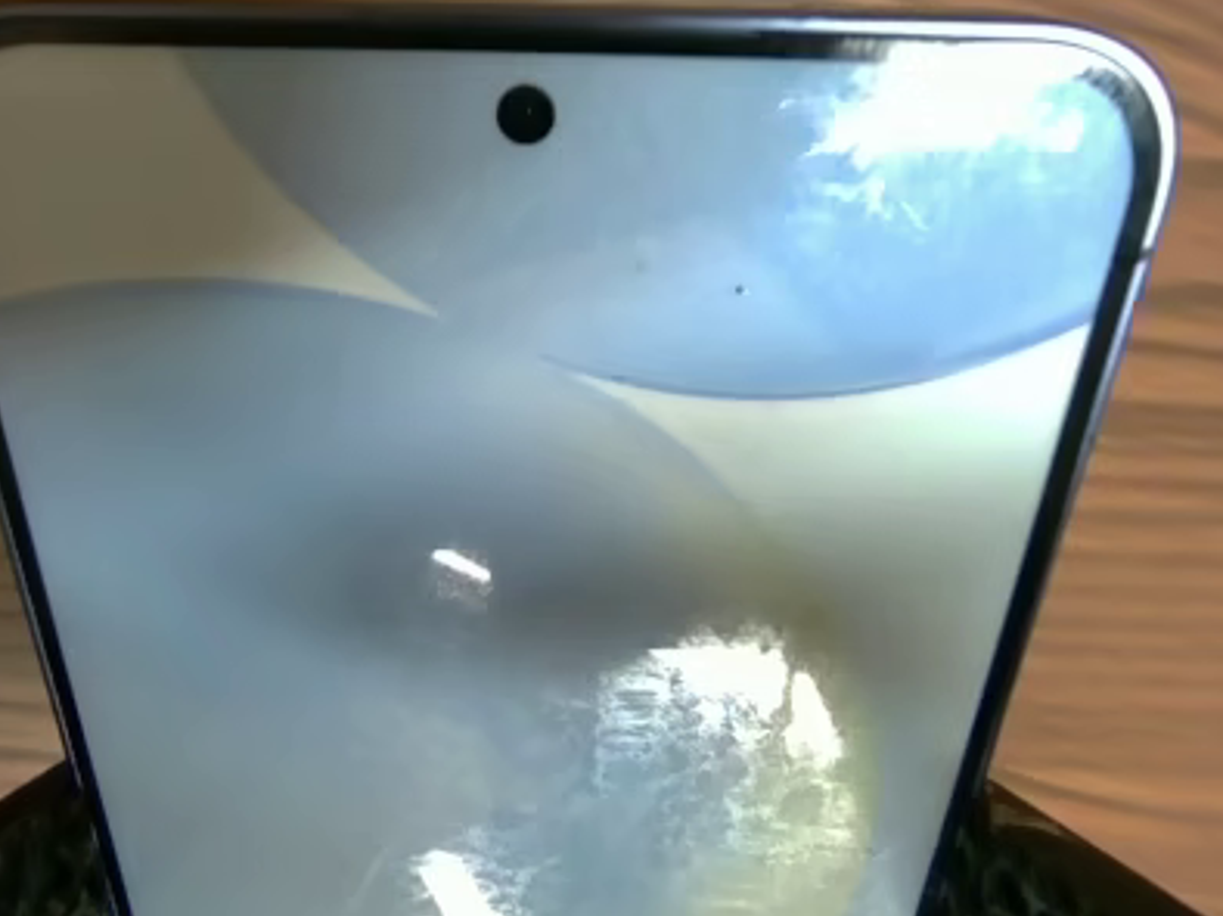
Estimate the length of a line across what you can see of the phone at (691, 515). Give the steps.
Actual size ≈ 7.4 cm
Edges: (1, 515), (1066, 515)
Size in the image = 1066 - 1 = 1065 px
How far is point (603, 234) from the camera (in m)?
0.060
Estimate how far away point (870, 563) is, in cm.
7.1
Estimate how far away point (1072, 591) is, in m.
0.186
